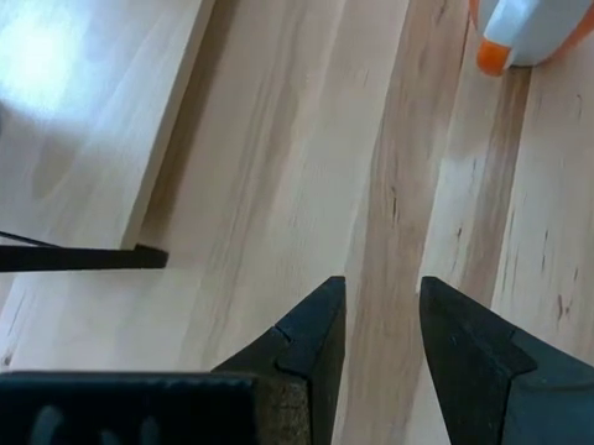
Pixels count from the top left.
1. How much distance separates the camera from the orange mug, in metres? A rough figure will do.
approx. 0.18 m
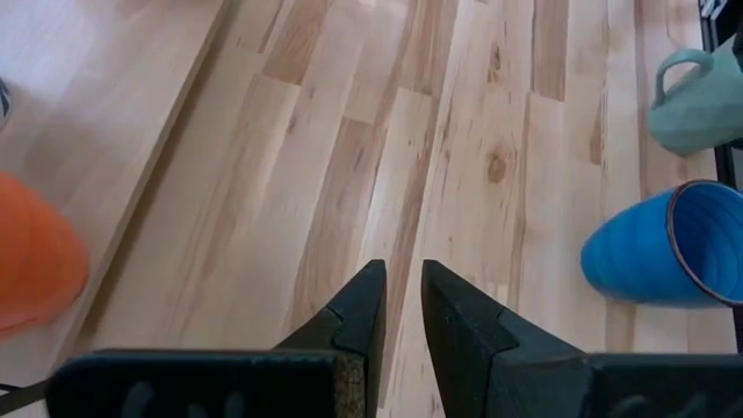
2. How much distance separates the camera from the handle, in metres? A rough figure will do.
approx. 0.35 m
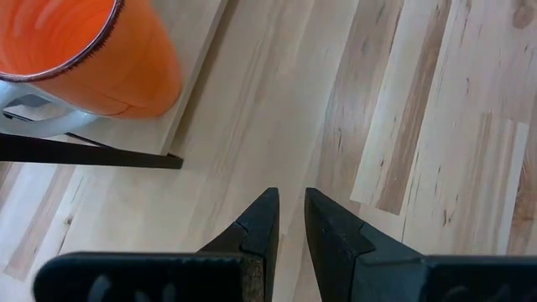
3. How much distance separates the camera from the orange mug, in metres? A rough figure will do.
approx. 0.12 m
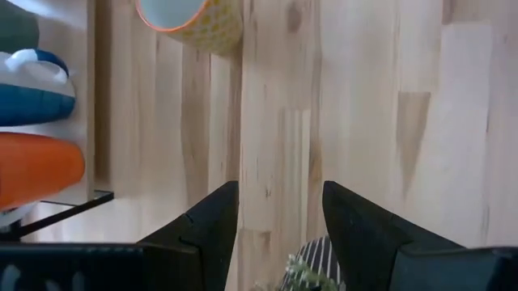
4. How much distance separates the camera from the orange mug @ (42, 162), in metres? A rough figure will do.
approx. 0.29 m
